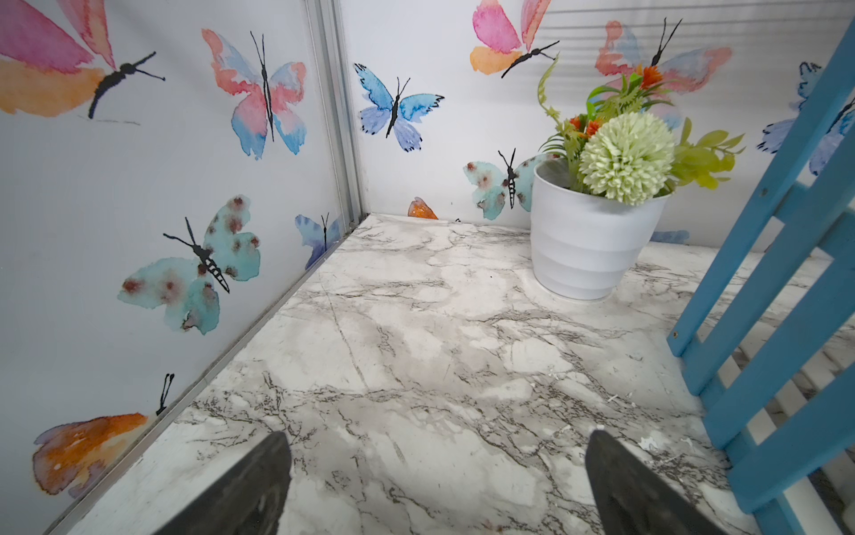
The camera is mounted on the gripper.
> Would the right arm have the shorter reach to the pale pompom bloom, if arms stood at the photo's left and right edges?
yes
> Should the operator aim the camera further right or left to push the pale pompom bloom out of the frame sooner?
left
